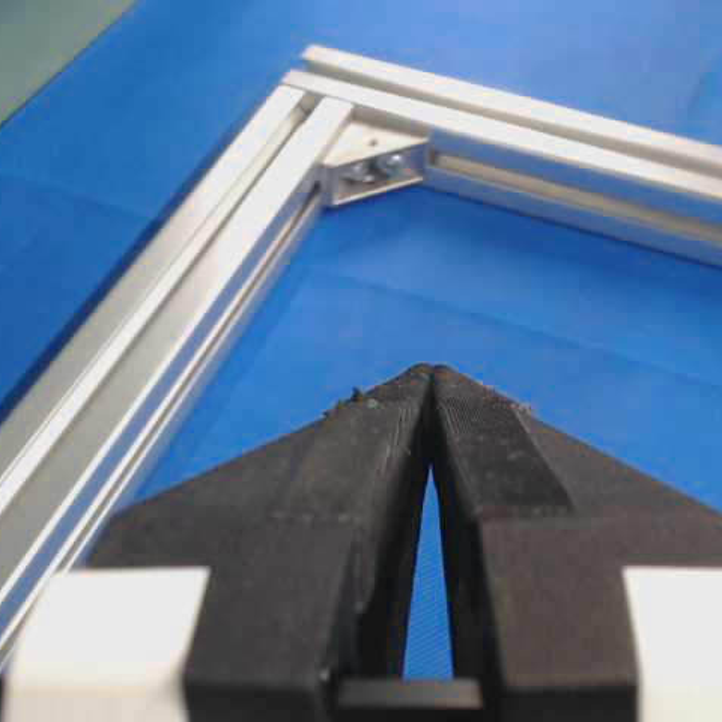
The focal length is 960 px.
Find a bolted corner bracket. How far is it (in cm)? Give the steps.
Position in the image: (372, 158)
Edge pixels: (374, 125), (374, 194)
Size in pixels = 194 − 125 = 69 px
Actual size ≈ 2.4 cm
Depth = focal length × actual size / size in pixels = 960 × 2.4 / 69 = 33.4 cm
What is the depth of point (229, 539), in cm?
7.2
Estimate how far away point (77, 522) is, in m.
0.235
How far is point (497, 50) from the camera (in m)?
0.422
